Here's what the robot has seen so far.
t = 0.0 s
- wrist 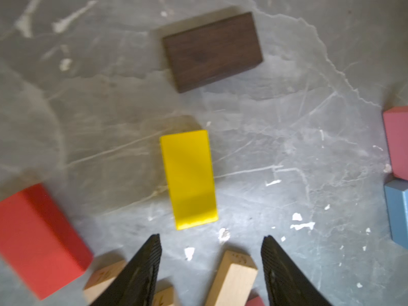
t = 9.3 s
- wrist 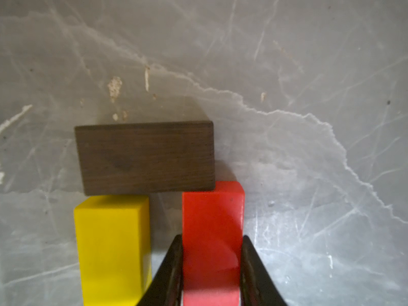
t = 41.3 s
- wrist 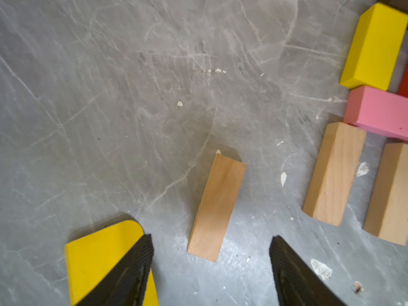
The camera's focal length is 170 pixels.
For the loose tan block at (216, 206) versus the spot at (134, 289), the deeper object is the loose tan block at (216, 206).
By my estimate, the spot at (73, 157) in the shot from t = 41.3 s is 14.4 centimeters from the camera.
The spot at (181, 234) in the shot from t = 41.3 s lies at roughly 14.7 centimeters from the camera.
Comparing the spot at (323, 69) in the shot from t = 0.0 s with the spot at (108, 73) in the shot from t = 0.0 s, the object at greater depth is the spot at (323, 69) in the shot from t = 0.0 s.
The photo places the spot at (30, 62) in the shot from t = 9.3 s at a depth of 8.1 centimeters.
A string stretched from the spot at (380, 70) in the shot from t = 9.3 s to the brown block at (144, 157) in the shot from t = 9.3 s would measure 12.5 centimeters.
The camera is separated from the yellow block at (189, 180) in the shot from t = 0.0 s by 11.3 centimeters.
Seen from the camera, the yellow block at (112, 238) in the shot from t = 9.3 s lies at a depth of 8.3 centimeters.
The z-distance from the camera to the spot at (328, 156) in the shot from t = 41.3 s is 13.4 centimeters.
